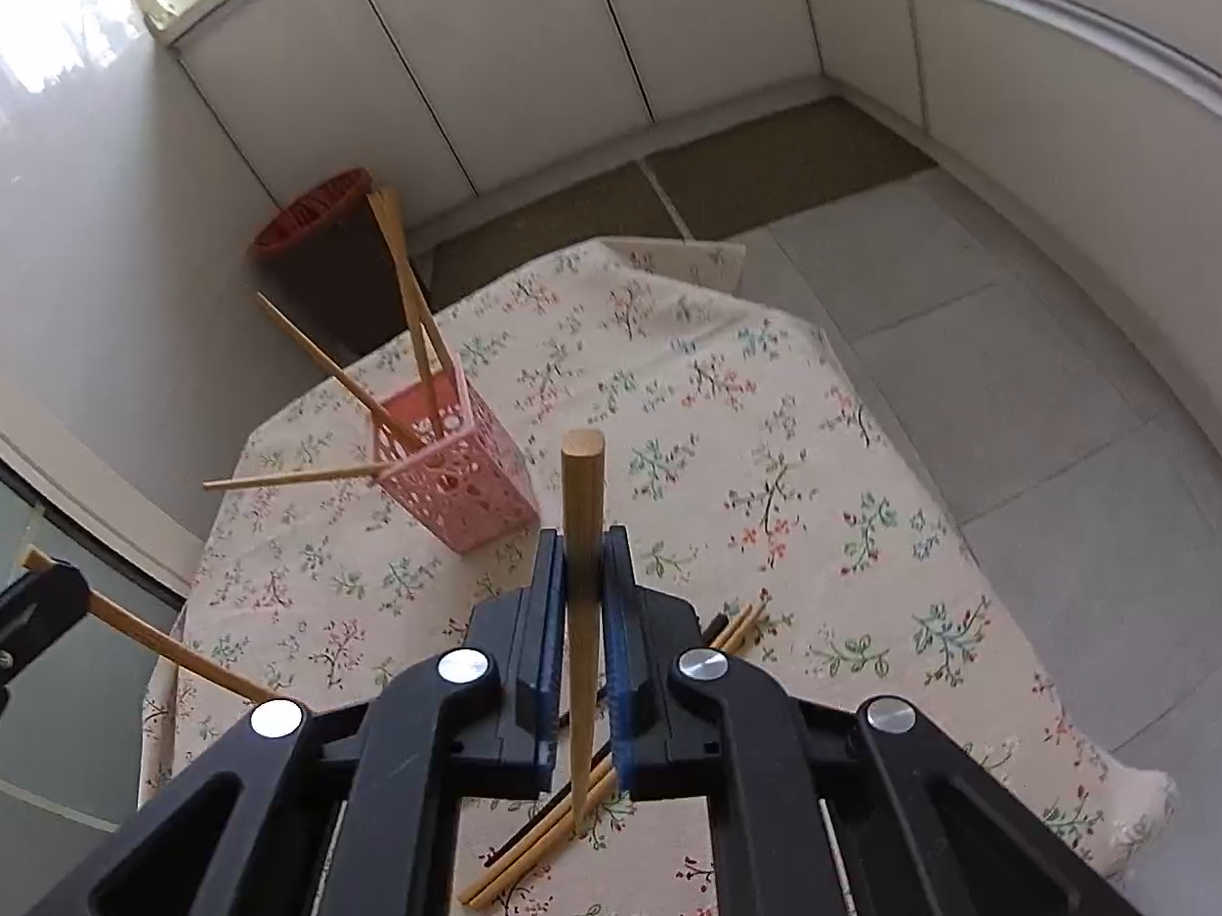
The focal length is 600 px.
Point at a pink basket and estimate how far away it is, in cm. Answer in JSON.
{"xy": [466, 486], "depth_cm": 37.7}
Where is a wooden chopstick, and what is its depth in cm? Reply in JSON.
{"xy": [113, 613], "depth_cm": 14.0}
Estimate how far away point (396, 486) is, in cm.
35.8
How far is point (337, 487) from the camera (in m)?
0.514
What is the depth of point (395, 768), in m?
0.057
